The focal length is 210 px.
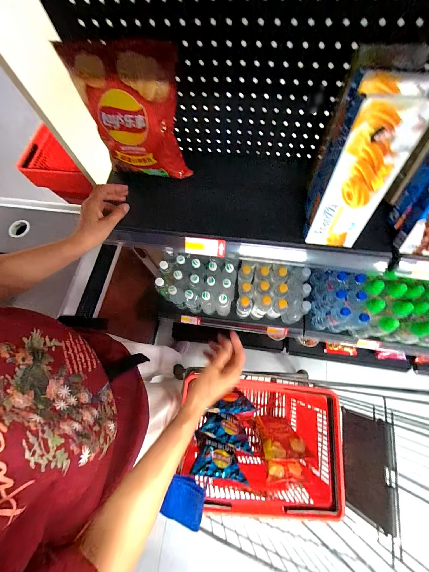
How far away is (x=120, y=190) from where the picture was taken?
1.476 feet

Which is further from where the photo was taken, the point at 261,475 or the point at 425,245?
the point at 261,475

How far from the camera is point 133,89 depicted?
38.2cm

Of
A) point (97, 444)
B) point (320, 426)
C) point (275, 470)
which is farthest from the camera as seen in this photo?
point (320, 426)

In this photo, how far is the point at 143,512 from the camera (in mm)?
285

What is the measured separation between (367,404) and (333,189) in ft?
2.330

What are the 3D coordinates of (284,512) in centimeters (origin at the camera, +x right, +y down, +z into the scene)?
(18.7, 60.8, 57.1)

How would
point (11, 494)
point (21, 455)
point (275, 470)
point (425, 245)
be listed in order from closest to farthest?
1. point (11, 494)
2. point (21, 455)
3. point (425, 245)
4. point (275, 470)

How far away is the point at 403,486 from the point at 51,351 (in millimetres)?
889

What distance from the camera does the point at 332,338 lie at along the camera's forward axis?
98.3cm

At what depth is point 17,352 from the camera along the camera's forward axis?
0.251 metres

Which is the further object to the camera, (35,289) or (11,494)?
(35,289)

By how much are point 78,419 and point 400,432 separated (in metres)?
0.796

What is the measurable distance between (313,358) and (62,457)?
1.315 meters

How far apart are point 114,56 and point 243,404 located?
0.868m

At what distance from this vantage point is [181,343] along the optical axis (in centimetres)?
131.3

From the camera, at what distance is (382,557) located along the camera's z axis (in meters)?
0.553

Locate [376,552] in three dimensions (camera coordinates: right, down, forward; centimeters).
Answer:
(43.0, 70.6, 56.5)

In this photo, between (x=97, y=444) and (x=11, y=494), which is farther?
(x=97, y=444)

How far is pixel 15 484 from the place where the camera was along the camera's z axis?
180 millimetres

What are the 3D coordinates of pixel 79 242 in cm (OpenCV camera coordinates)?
(-26.3, -8.5, 41.5)

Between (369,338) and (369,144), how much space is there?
0.882 metres

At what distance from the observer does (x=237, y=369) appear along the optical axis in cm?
39.4
